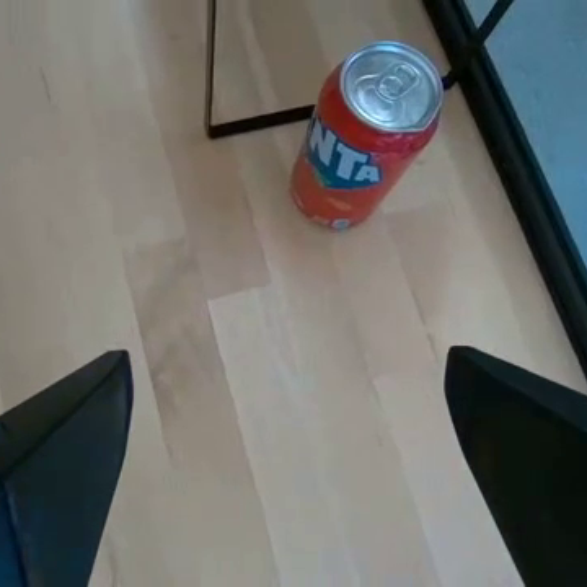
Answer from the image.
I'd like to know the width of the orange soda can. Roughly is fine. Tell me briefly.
The orange soda can has a width of 6 cm.
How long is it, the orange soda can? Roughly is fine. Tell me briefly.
The longest measurement of the orange soda can is around 12 cm.
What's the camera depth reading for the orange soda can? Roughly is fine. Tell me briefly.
The depth of the orange soda can is 27 cm.
